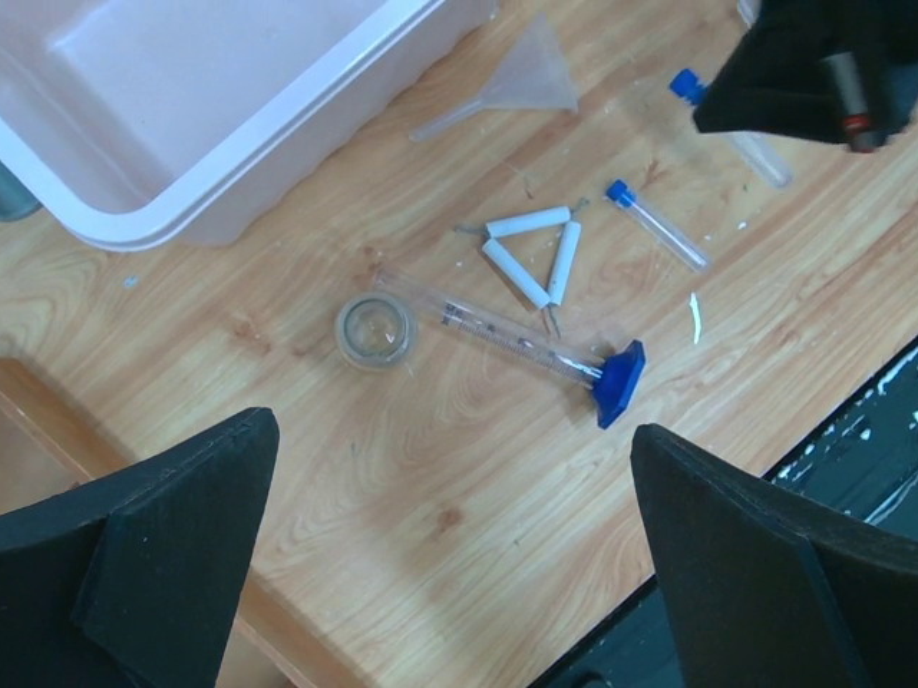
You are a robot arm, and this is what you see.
Operator: After a quarter turn clockwise of the image, which of the funnel or the blue cap seen at (614, 387) lies closer to the right edge?
Robot: The funnel.
Operator: In an image editor, if I drag the gripper horizontally until it overlaps the funnel, which direction, left or right, do I drag?
Robot: Right.
